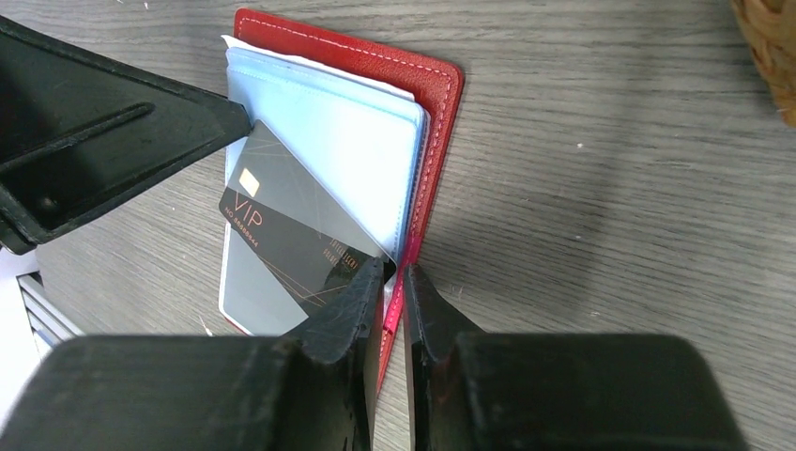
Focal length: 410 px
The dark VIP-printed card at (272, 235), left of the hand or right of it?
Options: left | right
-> left
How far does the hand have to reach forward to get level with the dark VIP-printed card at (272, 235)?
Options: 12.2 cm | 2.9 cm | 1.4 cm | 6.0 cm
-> 2.9 cm
